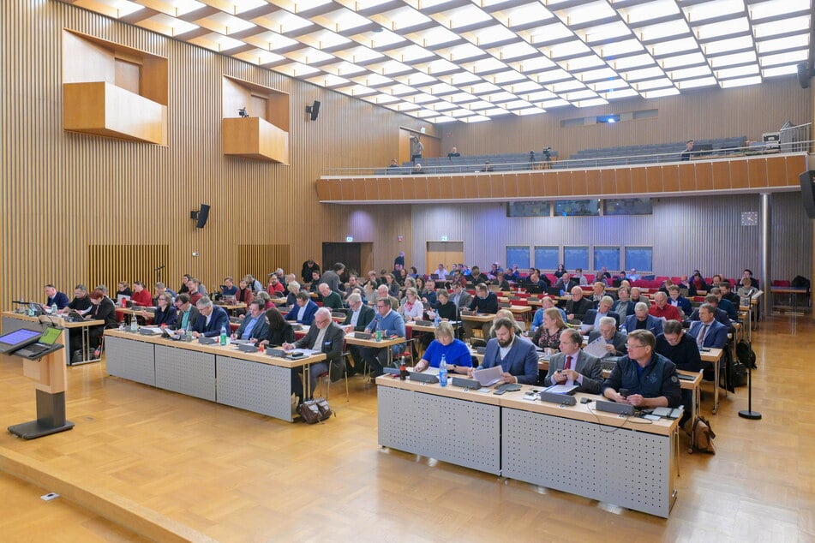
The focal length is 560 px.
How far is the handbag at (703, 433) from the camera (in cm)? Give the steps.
Edge pixels: (703, 416), (702, 453)
Physical span ≈ 35.3 cm
Span in pixels = sqrt((703 - 702)^2 + (453 - 416)^2) = 37 px
Distance from the camera = focal length * physical span / span in pixels = 560 * 35.3 / 37 = 534.3 cm
